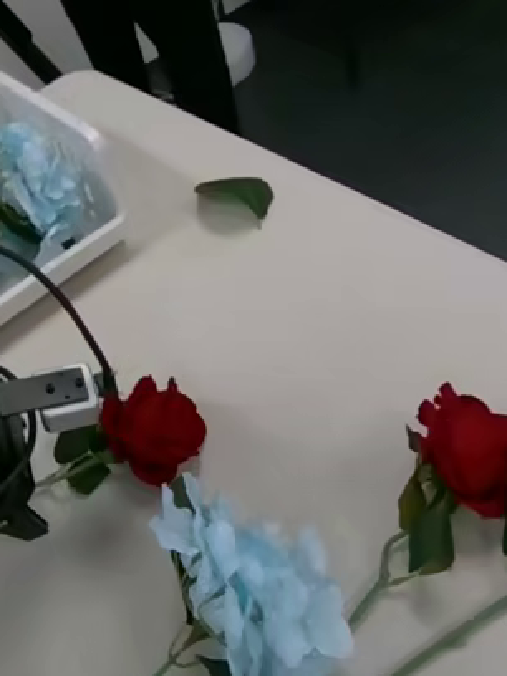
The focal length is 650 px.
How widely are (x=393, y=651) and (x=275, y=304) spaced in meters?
0.336

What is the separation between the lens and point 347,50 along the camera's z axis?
7.308 ft

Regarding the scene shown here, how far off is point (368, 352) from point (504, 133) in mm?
1546

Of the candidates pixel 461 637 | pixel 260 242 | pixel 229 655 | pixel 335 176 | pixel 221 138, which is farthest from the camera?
pixel 335 176

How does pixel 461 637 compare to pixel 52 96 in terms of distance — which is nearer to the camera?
pixel 461 637

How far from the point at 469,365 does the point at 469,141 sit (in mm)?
1527

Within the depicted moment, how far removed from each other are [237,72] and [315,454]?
2079 millimetres

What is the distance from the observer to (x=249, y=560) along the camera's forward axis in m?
0.337

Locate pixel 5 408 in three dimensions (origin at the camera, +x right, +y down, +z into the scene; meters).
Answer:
(-0.157, 0.045, 0.409)

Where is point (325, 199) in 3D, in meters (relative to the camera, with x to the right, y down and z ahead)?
(0.077, -0.146, 0.718)

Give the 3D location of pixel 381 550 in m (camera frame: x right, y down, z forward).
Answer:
(0.092, 0.152, 0.452)

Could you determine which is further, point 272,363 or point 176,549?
point 272,363

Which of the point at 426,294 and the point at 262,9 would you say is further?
the point at 262,9

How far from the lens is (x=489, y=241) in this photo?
1638 mm

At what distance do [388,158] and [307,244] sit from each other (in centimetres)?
136.1

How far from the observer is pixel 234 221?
729 millimetres

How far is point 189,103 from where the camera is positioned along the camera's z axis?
1579 millimetres

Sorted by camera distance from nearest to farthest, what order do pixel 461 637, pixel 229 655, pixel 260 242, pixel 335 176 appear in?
pixel 229 655, pixel 461 637, pixel 260 242, pixel 335 176

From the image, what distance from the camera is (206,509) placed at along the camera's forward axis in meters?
0.394

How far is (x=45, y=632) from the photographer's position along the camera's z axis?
0.466 metres

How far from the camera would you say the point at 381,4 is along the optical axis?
2495 millimetres

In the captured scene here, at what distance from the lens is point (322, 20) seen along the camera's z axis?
251.5 cm

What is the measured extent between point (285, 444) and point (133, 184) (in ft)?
1.419
